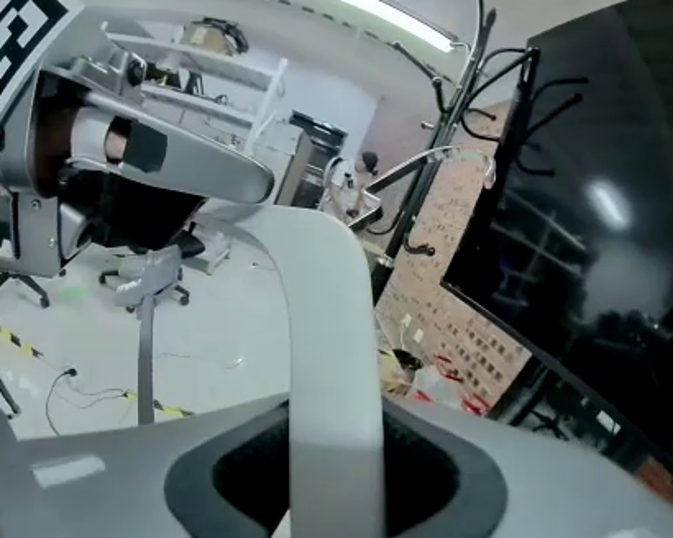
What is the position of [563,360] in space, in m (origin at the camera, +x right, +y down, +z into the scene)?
(0.287, 0.115, 0.233)

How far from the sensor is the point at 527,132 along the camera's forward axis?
0.373 meters

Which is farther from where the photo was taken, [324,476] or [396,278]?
[396,278]

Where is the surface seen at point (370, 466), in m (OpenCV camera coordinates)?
(0.012, 0.070, 0.073)

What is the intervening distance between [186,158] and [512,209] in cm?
48.6

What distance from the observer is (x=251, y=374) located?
121.8cm

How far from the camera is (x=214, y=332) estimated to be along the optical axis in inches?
54.59

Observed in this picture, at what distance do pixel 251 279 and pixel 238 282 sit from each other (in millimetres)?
191

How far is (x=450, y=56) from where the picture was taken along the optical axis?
1707 mm

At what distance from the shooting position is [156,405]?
0.797 meters

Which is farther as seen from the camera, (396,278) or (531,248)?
(396,278)

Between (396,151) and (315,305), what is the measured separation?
12.288 ft

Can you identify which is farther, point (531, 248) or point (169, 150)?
point (531, 248)

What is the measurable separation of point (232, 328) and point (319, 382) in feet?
5.222

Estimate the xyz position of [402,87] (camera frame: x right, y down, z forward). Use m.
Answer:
(0.666, -1.854, 2.146)

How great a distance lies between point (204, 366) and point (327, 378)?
130.9cm

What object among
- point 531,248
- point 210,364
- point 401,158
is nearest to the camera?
point 531,248

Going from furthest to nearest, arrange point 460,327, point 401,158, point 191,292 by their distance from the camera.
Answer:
point 401,158
point 191,292
point 460,327

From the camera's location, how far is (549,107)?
1.059ft

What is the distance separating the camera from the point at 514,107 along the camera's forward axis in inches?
16.25

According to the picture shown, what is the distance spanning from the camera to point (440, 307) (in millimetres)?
1588

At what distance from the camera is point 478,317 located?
1255 millimetres

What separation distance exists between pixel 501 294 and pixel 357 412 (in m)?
0.393
